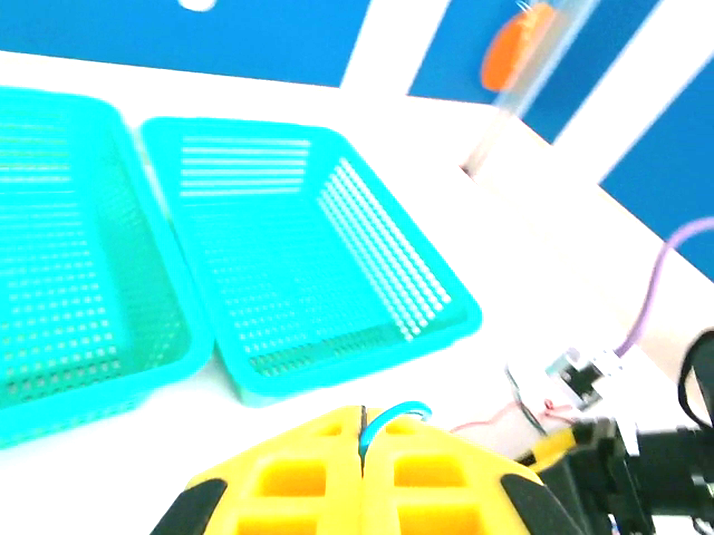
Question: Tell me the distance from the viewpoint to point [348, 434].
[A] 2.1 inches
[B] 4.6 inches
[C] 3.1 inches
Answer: [C]

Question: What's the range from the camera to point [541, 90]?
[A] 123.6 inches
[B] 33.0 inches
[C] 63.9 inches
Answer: [B]

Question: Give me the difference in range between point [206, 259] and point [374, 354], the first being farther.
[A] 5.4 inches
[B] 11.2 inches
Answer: [A]

